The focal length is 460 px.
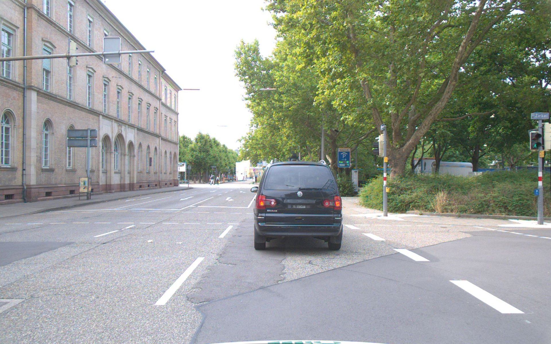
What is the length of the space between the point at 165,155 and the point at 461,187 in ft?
148

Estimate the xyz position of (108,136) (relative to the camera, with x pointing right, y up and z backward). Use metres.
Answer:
(-13.67, 2.49, -36.91)

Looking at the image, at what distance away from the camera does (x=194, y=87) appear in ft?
125

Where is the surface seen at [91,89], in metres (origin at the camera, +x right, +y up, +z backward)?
(-13.86, 5.60, -34.10)

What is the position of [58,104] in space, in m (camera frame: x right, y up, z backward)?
(-13.47, 3.75, -28.18)

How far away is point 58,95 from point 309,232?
2504cm

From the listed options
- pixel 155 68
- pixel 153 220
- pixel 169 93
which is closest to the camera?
pixel 153 220

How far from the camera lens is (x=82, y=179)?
2850 cm

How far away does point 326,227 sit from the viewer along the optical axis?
8268mm

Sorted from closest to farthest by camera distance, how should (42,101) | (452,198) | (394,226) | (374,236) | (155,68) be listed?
(374,236) < (394,226) < (452,198) < (42,101) < (155,68)

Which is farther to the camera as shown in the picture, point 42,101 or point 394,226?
point 42,101

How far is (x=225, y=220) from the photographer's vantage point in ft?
53.4

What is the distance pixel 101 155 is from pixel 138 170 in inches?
457

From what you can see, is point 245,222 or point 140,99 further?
point 140,99

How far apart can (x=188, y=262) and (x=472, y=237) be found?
716 centimetres

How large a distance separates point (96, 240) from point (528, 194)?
14782mm

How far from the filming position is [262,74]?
42095 millimetres

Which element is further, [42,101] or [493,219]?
[42,101]

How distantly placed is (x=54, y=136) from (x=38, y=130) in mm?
1996

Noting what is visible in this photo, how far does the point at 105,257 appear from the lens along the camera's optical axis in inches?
330

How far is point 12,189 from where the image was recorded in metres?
23.5

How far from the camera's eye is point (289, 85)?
3439cm

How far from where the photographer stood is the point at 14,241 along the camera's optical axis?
10.7m
